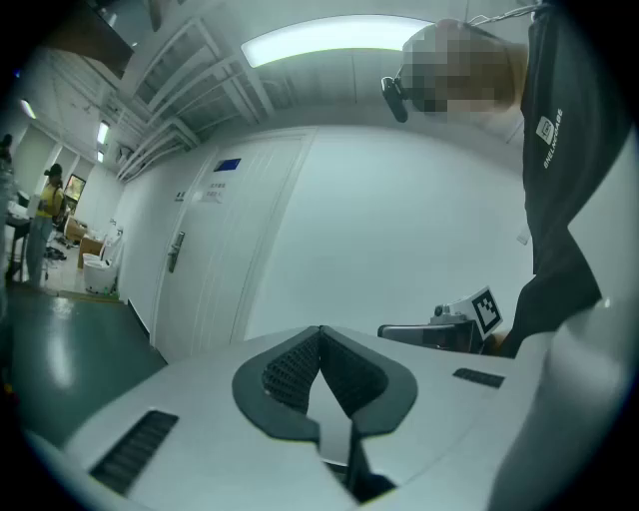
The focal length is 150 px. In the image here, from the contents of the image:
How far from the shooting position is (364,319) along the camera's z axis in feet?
2.104

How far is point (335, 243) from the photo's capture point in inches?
29.82

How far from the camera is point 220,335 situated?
0.760m

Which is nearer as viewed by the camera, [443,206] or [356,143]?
[443,206]

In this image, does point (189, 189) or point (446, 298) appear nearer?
point (446, 298)

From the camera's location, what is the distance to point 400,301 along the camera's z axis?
62.8 cm

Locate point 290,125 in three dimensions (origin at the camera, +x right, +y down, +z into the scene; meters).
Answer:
(-0.270, -1.153, 1.098)

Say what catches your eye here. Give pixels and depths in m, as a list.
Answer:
- white door (215,258): 0.895 m

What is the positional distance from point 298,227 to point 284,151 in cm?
68.4

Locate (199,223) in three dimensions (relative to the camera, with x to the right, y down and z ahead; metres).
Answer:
(-0.980, -0.249, 1.021)

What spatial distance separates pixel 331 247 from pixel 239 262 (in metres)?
0.563

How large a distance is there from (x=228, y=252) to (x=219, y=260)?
9.3 centimetres

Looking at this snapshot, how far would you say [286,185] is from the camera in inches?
36.10

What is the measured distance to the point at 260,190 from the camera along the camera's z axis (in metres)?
0.954

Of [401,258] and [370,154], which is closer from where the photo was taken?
[401,258]

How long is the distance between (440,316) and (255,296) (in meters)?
0.811

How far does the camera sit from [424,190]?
2.389 feet

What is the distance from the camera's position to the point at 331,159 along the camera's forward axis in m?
0.899
